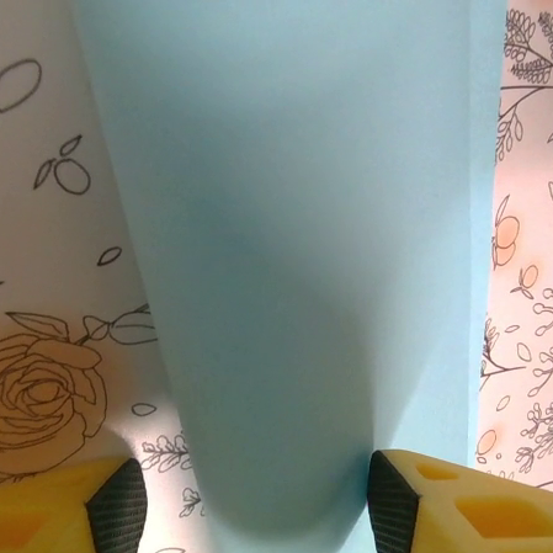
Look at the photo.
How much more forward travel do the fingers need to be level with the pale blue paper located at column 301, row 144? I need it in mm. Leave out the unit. 14
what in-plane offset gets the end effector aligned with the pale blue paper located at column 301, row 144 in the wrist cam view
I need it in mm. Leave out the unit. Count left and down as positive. [-8, -60]
